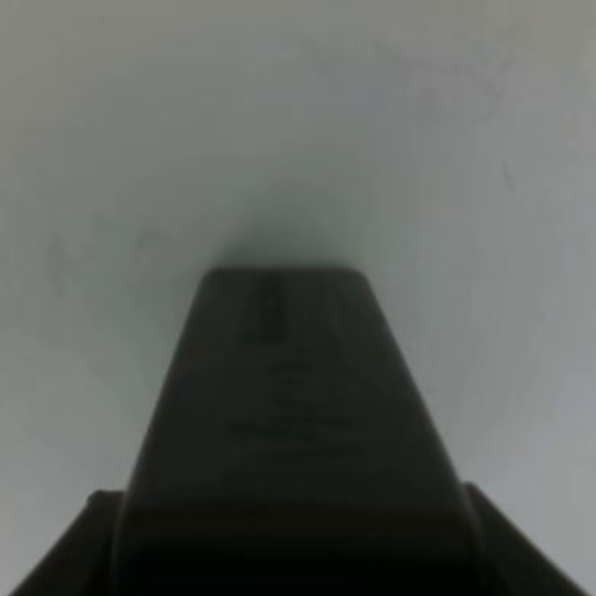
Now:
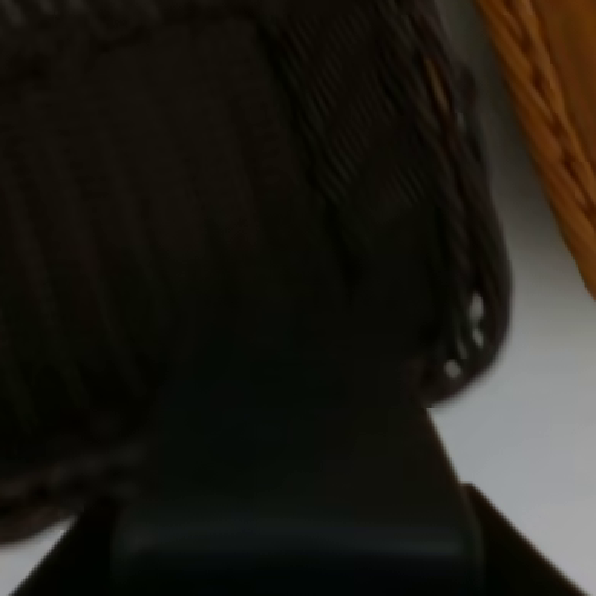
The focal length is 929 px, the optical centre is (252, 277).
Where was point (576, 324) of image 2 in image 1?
out of view
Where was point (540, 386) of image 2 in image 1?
out of view
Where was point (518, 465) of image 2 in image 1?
out of view
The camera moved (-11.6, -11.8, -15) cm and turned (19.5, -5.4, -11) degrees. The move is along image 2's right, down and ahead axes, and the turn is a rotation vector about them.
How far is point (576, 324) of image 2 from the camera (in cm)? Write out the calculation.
Match in image 1: out of view, so can't triangulate
Depth ≈ 32.4 cm
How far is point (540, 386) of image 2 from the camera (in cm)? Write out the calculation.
Match in image 1: out of view, so can't triangulate
Depth ≈ 32.2 cm
